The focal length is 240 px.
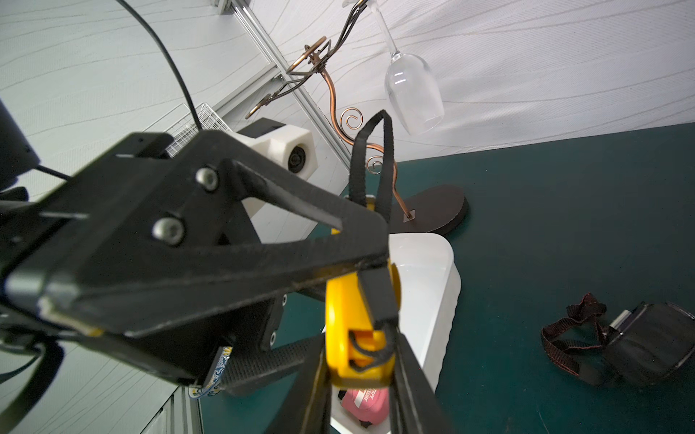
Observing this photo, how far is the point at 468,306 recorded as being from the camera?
1.081 feet

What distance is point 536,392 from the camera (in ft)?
0.77

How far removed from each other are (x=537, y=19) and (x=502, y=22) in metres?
0.05

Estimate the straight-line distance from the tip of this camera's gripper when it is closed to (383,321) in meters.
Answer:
0.03

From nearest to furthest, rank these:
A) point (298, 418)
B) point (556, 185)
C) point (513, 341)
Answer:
1. point (298, 418)
2. point (513, 341)
3. point (556, 185)

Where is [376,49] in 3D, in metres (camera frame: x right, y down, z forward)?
(0.051, -0.327, 0.524)

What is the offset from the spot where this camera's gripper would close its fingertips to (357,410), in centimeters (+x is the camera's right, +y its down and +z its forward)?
(0.5, 16.7, 19.2)

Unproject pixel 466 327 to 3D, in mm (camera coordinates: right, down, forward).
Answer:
(146, 137, 313)

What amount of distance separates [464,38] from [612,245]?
363 millimetres

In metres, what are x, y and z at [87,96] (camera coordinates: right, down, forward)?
(-0.554, -0.225, 0.505)

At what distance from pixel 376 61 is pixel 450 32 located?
167 mm

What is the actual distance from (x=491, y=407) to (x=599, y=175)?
33.5cm

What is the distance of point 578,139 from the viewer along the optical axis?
416mm

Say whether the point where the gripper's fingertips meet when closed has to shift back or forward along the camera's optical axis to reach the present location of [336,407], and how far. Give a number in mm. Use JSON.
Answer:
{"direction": "back", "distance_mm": 32}

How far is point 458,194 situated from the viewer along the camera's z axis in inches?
18.21

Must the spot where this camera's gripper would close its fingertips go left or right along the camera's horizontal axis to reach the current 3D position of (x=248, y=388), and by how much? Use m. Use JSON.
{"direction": "left", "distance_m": 0.050}

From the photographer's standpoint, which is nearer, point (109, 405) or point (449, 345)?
point (449, 345)

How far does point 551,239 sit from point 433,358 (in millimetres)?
221

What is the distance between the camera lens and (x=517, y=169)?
0.45 metres

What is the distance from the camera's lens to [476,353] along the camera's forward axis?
0.29m

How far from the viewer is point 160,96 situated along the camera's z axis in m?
0.58

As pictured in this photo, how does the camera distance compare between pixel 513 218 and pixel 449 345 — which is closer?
pixel 449 345

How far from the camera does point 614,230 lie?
0.29m

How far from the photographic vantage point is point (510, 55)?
1.327ft

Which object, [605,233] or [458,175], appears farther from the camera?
[458,175]

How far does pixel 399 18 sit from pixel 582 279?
1.569ft

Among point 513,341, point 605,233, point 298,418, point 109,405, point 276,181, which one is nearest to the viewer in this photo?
point 298,418
